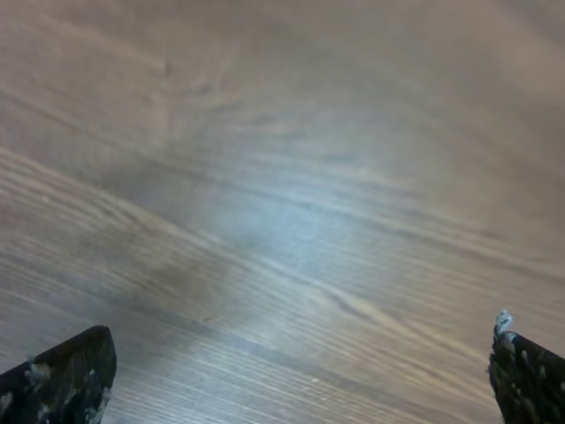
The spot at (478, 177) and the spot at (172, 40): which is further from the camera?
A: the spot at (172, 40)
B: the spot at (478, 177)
B
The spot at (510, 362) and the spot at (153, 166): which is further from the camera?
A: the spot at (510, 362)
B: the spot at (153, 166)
B
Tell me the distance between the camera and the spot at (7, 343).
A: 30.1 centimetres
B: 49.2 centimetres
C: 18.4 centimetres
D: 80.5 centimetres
A
